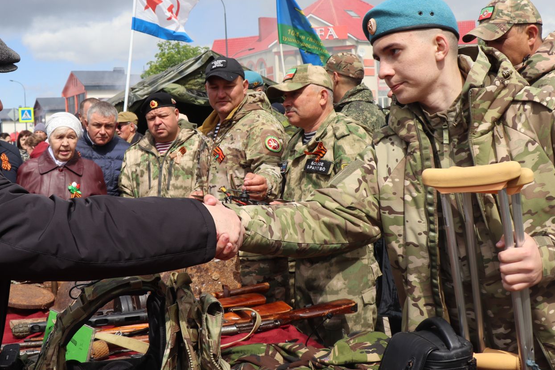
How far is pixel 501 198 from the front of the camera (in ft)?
5.97

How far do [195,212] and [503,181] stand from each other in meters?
0.88

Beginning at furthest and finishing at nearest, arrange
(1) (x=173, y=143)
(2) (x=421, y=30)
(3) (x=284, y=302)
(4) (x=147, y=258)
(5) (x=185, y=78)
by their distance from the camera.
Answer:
(5) (x=185, y=78), (1) (x=173, y=143), (3) (x=284, y=302), (2) (x=421, y=30), (4) (x=147, y=258)

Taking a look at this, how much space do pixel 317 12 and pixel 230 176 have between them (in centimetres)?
5281

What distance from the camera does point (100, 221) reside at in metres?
1.50

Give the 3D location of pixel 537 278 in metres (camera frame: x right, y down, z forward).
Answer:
(0.81, 0.29, 1.89)

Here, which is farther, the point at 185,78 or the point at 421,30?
the point at 185,78

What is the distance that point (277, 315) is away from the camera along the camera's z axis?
3007 mm

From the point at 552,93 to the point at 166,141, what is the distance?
3.96 m

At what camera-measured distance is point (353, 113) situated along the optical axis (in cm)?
580

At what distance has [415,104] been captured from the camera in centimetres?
234

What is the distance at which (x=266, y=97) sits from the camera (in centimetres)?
559

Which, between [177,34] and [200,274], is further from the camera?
[177,34]

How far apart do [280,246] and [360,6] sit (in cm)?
6022

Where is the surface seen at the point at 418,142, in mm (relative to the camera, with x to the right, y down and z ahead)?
(539, -166, 2276)

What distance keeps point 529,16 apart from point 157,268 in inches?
135

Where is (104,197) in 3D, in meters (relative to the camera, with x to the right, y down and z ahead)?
(-0.48, 0.03, 1.59)

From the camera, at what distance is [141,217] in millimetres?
1557

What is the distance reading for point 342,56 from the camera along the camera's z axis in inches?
250

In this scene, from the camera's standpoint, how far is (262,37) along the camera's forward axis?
4980 cm

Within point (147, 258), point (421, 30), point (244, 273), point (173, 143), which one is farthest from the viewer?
point (173, 143)

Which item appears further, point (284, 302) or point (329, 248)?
point (284, 302)

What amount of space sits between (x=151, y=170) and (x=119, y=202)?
393 cm
